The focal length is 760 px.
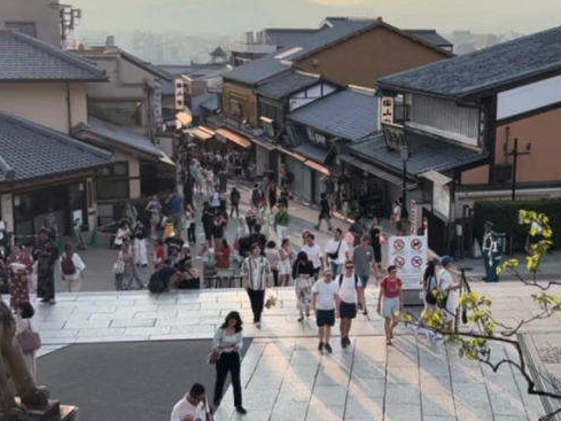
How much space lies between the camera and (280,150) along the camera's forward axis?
41096 millimetres

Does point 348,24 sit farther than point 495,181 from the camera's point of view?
Yes

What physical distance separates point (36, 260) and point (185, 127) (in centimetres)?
4234

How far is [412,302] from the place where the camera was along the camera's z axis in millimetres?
16554

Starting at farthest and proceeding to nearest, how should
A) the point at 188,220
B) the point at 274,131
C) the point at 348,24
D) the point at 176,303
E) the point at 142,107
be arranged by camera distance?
1. the point at 348,24
2. the point at 274,131
3. the point at 142,107
4. the point at 188,220
5. the point at 176,303

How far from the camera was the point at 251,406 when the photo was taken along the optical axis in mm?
11970

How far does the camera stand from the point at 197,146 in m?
59.2

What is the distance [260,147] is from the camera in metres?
46.9

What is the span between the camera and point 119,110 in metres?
36.5

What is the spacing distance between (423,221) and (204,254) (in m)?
6.80

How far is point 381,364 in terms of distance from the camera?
1359 centimetres

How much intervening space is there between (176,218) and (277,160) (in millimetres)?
14804

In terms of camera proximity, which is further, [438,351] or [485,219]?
[485,219]

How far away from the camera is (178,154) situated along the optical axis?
46.1 m

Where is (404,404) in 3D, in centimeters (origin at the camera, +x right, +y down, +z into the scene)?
(194, 302, 1194)

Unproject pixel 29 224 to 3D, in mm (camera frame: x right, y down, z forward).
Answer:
(-8868, 479, 26921)

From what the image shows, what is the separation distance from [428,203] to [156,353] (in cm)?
1316

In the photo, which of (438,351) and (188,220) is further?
(188,220)

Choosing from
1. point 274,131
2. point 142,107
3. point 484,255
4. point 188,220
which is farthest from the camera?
point 274,131

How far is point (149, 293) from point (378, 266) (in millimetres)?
5626

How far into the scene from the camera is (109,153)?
29430 mm

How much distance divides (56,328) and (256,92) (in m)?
33.3

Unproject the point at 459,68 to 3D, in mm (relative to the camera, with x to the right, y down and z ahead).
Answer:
(7090, -5635, 29746)
